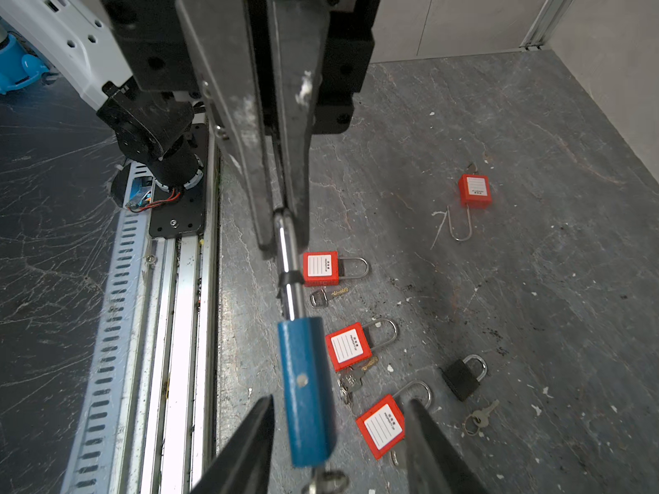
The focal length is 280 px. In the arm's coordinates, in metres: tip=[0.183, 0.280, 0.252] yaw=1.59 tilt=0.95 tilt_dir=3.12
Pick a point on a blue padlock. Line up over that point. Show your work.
Blue padlock: pixel (302, 389)
Where the gripper would land: (336, 411)
Error right in the picture ≈ -0.011 m
Error up in the picture ≈ 0.005 m
Picture right, in the arm's axes = (cos(yaw), sin(yaw)) = (cos(1.59), sin(1.59)) = (-0.019, 1.000)
Picture up, in the arm's axes = (-sin(yaw), cos(yaw)) = (-1.000, -0.019)
Move = error right · picture right + error up · picture up = -0.011 · (-0.019, 1.000) + 0.005 · (-1.000, -0.019) = (-0.005, -0.011) m
Target = tip + move = (0.183, 0.280) + (-0.005, -0.011) = (0.178, 0.269) m
Length of the move = √((-0.005)² + (-0.011)²) = 0.012 m
Lined up already (within 0.02 m)? 0.012 < 0.02, so yes
